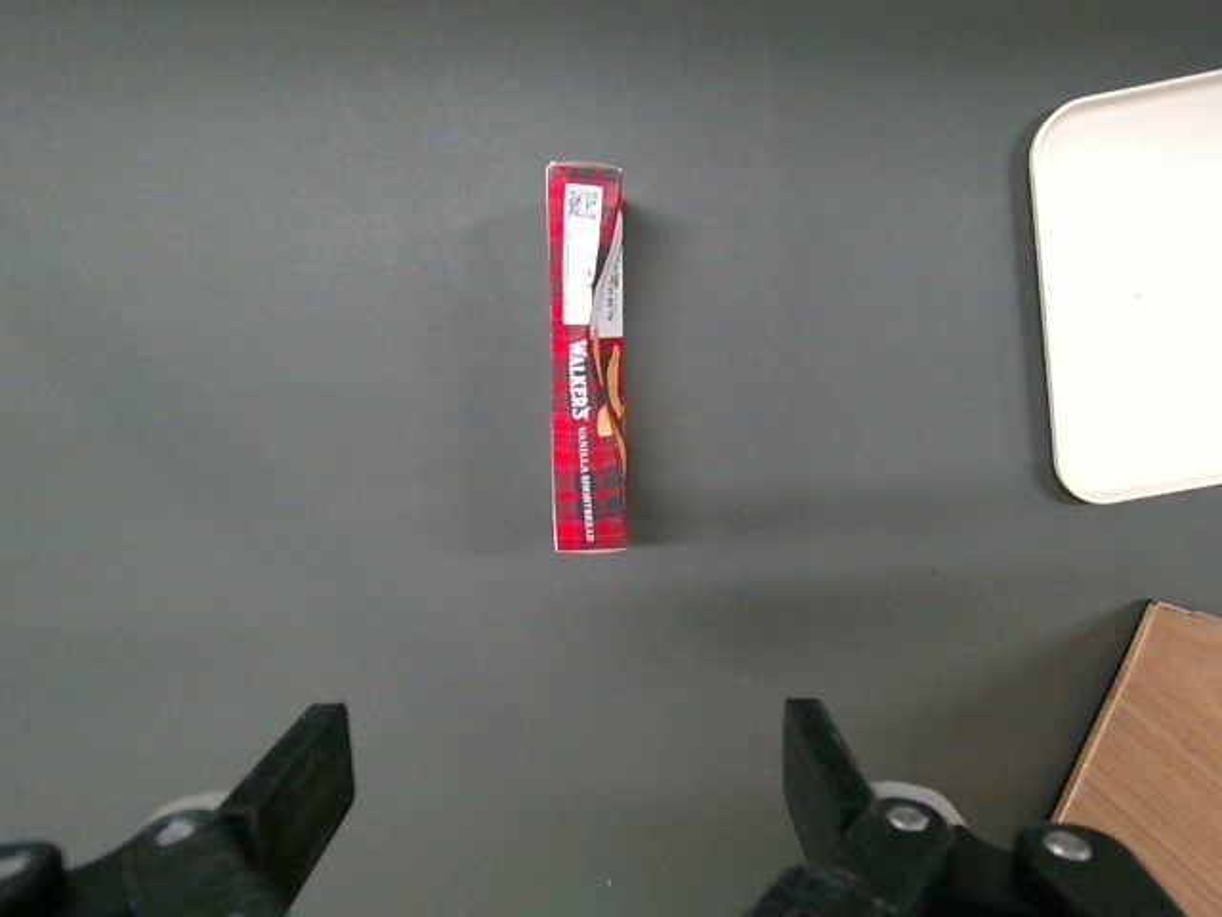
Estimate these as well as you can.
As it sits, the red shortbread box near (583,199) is 10.9 cm tall.
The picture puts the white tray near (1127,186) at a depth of 47.9 cm.
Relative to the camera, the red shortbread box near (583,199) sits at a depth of 38.9 cm.
